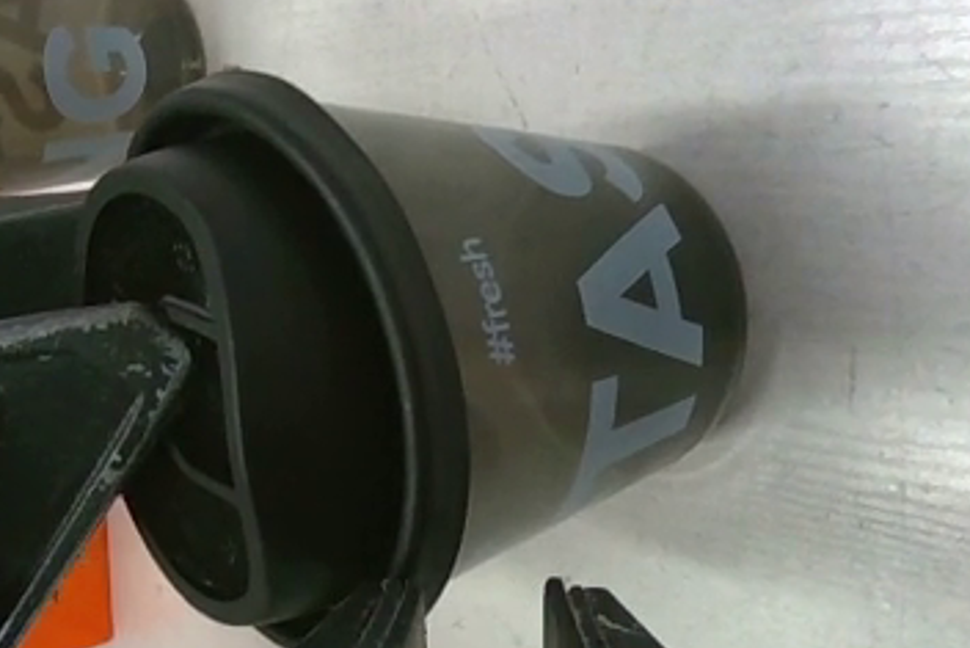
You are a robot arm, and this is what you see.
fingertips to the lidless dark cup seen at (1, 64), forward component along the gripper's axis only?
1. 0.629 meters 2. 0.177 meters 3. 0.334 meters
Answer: 2
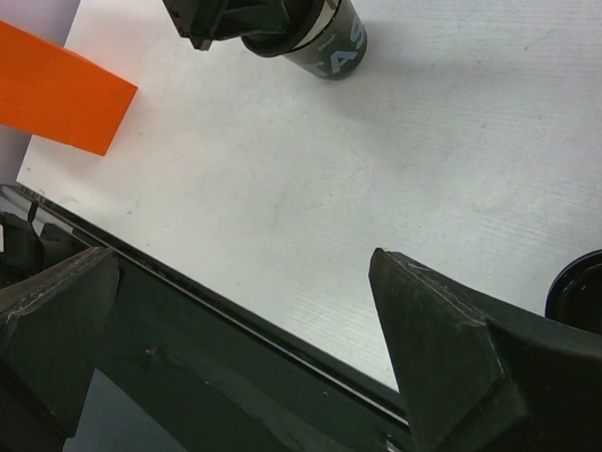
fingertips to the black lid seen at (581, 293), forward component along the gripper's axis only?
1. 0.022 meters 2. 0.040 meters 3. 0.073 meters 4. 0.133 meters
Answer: 2
